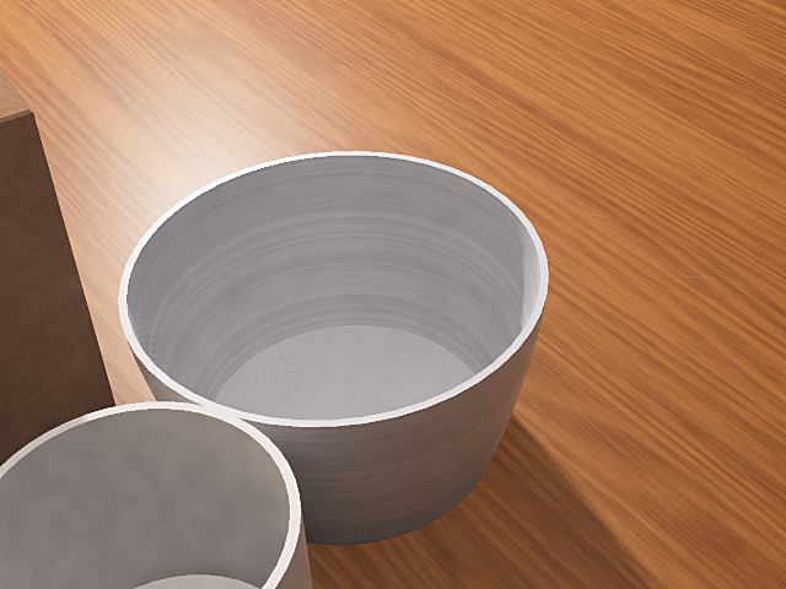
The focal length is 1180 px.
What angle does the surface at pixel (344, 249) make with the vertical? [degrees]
13
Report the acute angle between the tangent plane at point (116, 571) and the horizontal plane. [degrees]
90
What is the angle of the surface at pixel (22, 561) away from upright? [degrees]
0
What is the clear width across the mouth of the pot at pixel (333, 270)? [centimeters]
12
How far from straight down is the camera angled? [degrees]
50
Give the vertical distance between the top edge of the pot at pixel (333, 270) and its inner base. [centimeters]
6
